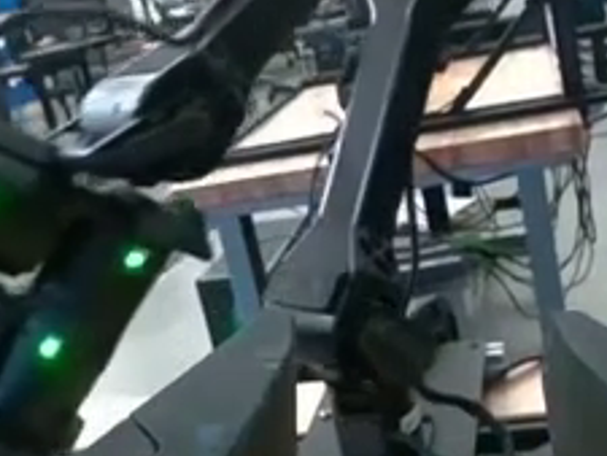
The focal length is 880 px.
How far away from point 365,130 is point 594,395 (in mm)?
490

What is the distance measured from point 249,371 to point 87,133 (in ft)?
1.25

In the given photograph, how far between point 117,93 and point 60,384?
0.483 ft

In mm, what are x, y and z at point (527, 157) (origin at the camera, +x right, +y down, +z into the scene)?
(400, -125, 1539)

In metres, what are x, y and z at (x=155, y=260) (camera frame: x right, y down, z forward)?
(-0.073, 0.016, 0.439)

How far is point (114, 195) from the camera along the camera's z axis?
0.43m

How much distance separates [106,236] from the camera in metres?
0.43

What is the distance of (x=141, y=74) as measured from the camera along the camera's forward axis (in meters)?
0.45

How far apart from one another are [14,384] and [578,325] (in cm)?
37.1

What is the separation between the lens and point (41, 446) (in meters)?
0.43

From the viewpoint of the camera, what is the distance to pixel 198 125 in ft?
1.46

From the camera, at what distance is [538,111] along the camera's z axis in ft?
5.34

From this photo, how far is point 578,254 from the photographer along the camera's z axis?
9.959ft

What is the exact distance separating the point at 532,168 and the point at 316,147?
0.41 metres

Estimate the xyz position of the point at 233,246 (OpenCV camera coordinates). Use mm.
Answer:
(-132, 35, 1686)

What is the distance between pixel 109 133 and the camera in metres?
0.44

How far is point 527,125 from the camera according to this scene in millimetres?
1582
